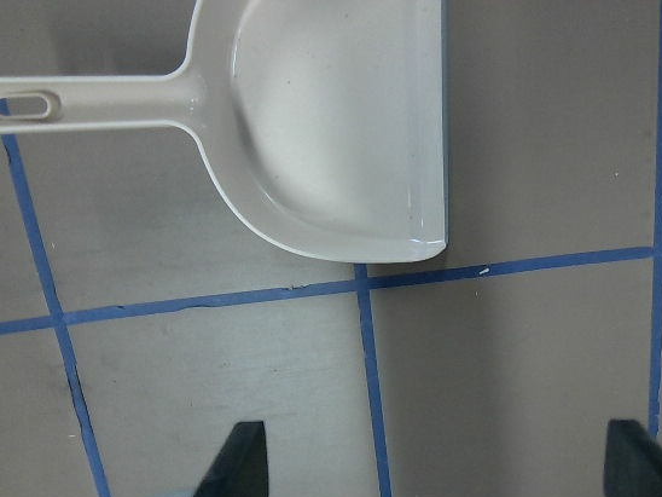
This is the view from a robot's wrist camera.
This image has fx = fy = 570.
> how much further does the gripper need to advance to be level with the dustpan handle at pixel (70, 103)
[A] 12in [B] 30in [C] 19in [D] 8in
[D] 8in
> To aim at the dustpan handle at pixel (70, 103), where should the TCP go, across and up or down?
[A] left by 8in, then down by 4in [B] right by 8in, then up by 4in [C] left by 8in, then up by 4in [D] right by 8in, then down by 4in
[C] left by 8in, then up by 4in
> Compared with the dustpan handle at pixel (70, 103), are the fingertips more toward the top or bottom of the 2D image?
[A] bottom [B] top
[A] bottom
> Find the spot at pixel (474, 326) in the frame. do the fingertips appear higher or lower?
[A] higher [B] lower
[B] lower
